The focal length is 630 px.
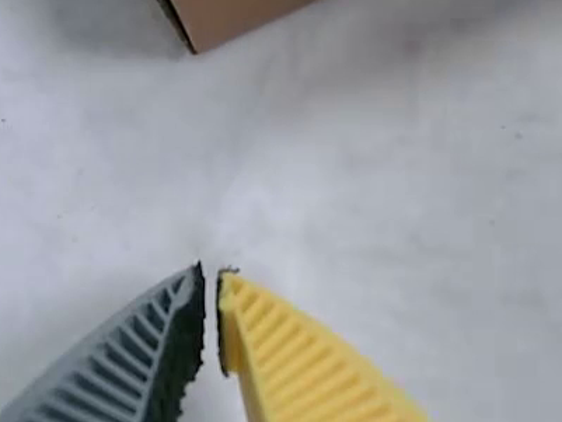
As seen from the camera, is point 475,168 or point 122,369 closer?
point 122,369

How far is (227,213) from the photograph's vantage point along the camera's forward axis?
158mm

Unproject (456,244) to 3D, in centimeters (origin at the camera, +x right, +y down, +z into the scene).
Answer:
(4.1, 0.8, 15.3)

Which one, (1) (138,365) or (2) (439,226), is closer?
(1) (138,365)

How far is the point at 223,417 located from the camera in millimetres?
146

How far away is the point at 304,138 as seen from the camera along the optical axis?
0.16 metres

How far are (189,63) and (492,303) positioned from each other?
0.316ft

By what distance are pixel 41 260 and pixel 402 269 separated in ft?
0.30

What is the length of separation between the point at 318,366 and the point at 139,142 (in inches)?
3.35

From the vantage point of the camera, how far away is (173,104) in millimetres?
165

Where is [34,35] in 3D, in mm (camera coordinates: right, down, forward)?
(-69, -49, 173)

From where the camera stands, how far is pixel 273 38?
0.548ft

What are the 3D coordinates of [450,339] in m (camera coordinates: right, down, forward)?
(0.039, 0.029, 0.149)

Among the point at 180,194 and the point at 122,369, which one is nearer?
the point at 122,369

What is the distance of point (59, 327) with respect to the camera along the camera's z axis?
0.16m

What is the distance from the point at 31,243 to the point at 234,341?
2.86 inches

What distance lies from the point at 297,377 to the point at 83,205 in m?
0.09

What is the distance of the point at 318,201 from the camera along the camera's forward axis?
158mm

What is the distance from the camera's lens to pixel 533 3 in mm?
163

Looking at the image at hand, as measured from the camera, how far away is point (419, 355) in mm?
149
